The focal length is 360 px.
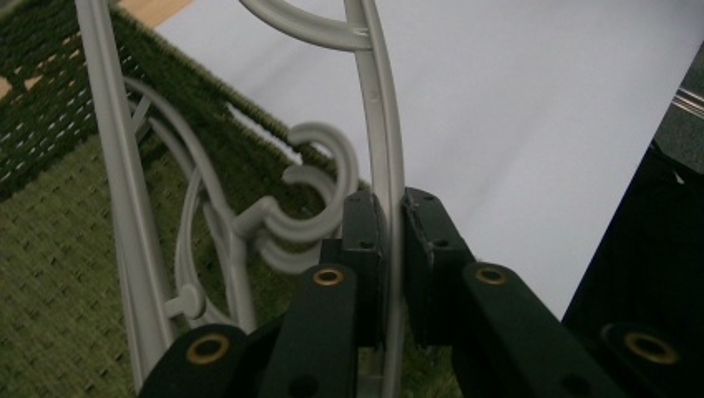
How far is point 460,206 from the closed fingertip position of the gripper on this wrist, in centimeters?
22.5

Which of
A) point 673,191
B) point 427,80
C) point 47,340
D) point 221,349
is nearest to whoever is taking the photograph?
point 221,349

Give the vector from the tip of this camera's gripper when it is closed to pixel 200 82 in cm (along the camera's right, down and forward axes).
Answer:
(-11.0, -8.5, 12.4)

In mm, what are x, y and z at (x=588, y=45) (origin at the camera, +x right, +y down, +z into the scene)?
(268, -175, 405)

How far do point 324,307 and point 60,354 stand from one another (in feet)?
0.99

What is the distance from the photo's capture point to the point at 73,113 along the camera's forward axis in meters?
0.32

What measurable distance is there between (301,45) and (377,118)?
340 millimetres

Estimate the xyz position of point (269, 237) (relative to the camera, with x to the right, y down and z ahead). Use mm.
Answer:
(-50, 23, 218)

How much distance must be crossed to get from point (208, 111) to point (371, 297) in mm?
249

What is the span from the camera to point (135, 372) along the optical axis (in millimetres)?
248

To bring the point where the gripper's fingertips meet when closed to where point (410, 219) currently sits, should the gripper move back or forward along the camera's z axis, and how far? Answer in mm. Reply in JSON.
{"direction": "back", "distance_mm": 25}

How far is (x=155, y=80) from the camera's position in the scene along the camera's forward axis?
31.1cm

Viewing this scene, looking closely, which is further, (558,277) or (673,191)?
(673,191)

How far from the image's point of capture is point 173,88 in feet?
0.95

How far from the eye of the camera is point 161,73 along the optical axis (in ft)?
0.92

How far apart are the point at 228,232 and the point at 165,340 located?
0.463 feet

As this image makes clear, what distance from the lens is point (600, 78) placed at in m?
0.39

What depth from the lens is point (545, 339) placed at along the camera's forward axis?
0.173ft

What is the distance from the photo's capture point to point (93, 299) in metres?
0.28

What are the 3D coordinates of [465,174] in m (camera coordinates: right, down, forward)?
(0.105, -0.023, 0.334)

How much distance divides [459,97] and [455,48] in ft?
0.22

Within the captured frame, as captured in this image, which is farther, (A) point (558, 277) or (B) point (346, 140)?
(A) point (558, 277)

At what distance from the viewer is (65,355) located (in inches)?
10.19

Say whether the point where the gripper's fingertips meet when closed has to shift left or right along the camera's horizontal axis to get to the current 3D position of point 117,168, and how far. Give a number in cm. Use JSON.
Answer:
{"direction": "left", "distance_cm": 6.8}

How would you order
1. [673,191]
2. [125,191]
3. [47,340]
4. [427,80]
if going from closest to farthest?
[125,191] < [47,340] < [427,80] < [673,191]

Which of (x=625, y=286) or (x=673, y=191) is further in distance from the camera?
(x=673, y=191)
